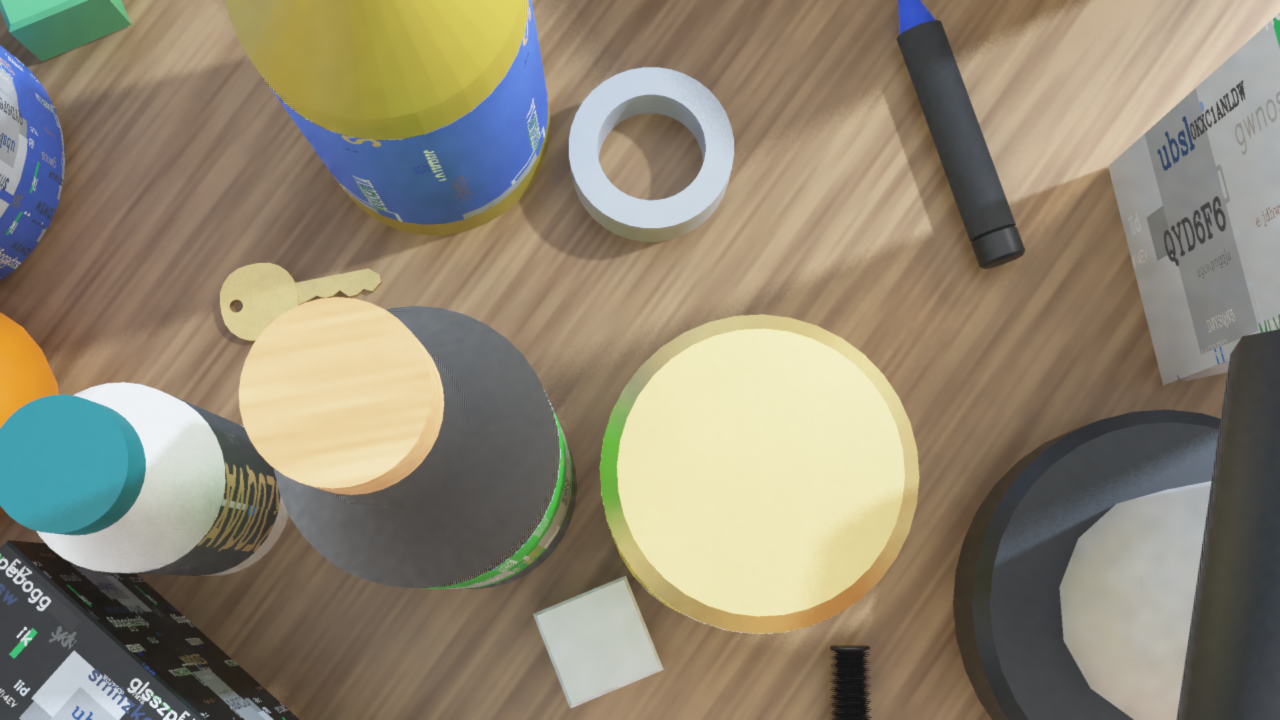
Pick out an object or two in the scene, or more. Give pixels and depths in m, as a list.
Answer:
- marker [957,137]: 0.484 m
- bottle [139,483]: 0.361 m

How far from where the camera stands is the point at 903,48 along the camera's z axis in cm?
49.3

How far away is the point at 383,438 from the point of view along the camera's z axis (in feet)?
0.831

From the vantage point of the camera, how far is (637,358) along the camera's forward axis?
489 millimetres

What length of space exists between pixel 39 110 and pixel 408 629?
185 mm

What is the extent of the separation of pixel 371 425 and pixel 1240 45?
354 millimetres

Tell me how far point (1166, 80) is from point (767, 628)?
237mm

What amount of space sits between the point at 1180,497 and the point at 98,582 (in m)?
0.278

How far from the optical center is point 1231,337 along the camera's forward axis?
42.9 cm

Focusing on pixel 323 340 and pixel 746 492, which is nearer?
pixel 323 340

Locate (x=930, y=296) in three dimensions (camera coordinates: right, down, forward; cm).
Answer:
(8.8, -1.9, 49.2)

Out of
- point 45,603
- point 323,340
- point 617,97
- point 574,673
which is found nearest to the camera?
point 323,340

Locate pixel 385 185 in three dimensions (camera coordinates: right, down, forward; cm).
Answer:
(-6.8, -4.7, 43.5)

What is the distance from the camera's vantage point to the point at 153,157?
49.7 cm

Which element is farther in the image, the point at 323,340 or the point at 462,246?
the point at 462,246

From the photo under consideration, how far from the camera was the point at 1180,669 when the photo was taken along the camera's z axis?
1.163 feet

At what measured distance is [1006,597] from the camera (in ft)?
1.458

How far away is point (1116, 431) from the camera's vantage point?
0.451 metres
